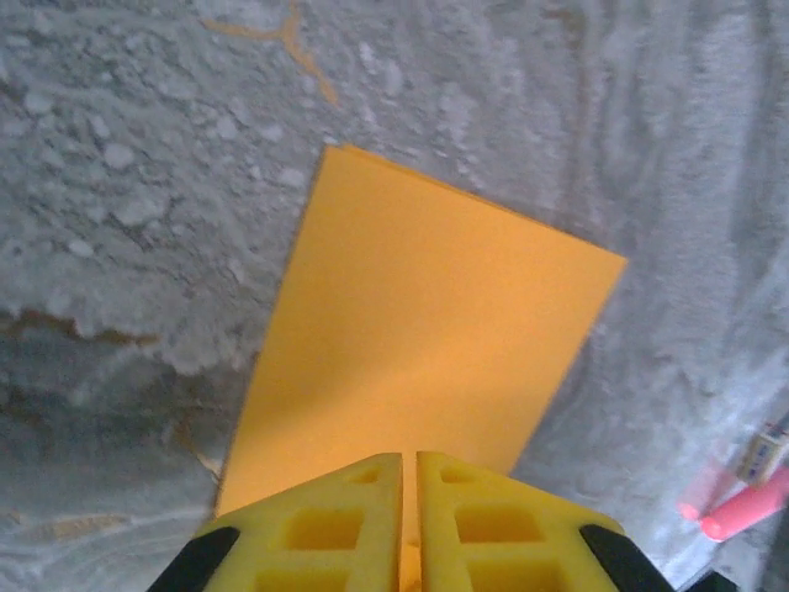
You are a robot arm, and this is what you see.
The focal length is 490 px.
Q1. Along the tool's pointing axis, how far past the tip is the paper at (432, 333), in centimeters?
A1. Along the gripper's pointing direction, the paper at (432, 333) lies ahead of the fingertips by 3.0 centimeters.

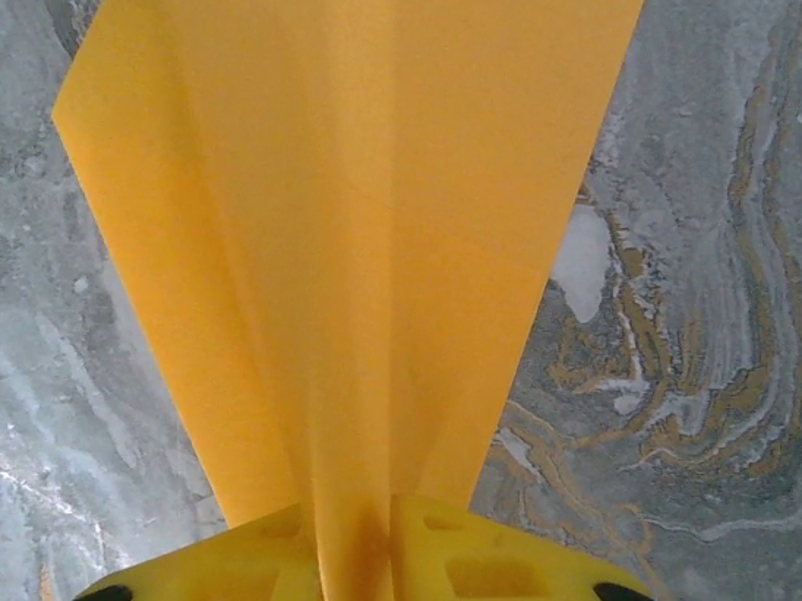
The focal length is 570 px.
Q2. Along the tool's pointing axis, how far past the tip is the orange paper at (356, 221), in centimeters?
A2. Along the gripper's pointing direction, the orange paper at (356, 221) lies ahead of the fingertips by 3.2 centimeters.

